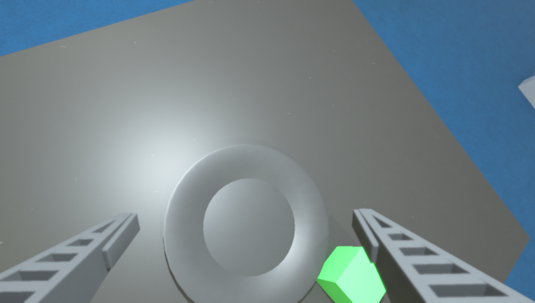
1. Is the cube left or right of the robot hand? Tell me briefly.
My answer: right.
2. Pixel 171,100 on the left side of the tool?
yes
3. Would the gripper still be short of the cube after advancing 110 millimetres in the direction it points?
yes
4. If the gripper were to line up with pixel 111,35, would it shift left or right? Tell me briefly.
Should be left.
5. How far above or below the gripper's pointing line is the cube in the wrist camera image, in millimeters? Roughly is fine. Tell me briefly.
Just 206 millimetres down.
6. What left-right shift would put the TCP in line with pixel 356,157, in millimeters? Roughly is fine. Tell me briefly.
166 millimetres to the right, more or less.
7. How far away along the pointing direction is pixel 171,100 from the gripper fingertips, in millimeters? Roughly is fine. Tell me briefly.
Around 318 millimetres forward.
